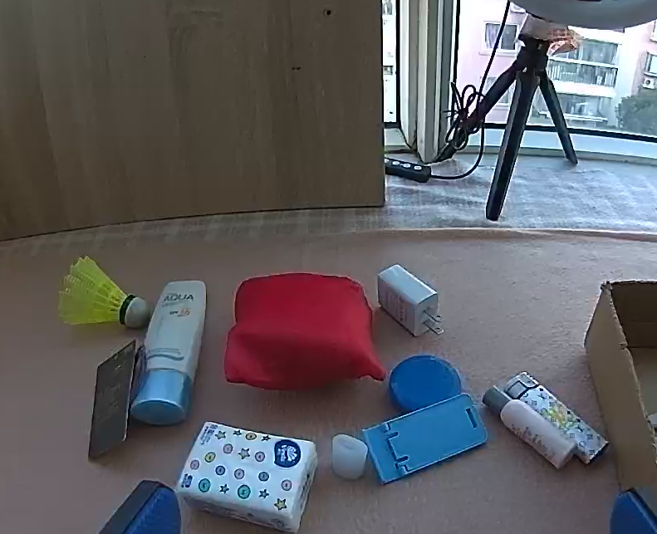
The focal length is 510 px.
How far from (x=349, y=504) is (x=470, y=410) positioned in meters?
0.100

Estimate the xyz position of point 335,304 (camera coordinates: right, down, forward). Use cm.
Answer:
(0.5, 2.7, 36.8)

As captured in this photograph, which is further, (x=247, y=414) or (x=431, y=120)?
(x=431, y=120)

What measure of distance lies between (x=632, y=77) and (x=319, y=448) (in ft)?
2.031

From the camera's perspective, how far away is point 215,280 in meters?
0.468

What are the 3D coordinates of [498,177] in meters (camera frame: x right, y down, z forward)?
(0.171, -0.095, 0.500)

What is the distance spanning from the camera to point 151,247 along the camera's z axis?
0.526 m

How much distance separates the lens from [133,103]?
1.659 feet

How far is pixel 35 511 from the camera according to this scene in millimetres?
292

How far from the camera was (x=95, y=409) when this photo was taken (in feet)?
1.177

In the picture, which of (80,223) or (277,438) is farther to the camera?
(80,223)

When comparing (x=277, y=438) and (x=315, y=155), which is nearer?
(x=277, y=438)

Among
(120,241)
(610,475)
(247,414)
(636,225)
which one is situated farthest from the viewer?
(120,241)

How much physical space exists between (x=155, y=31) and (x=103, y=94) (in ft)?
0.295

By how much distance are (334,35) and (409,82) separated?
5.73 inches

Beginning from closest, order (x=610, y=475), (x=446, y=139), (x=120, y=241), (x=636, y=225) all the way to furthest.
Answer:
(x=610, y=475) → (x=636, y=225) → (x=120, y=241) → (x=446, y=139)

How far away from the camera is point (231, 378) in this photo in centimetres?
31.7

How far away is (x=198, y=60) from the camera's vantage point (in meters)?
0.481

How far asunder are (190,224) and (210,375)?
22.8cm

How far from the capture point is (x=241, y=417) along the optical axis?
0.344 m

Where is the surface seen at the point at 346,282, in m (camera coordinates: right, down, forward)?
(0.014, 0.012, 0.402)

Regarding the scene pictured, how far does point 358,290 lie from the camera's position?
0.398m

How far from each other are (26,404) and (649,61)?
811mm
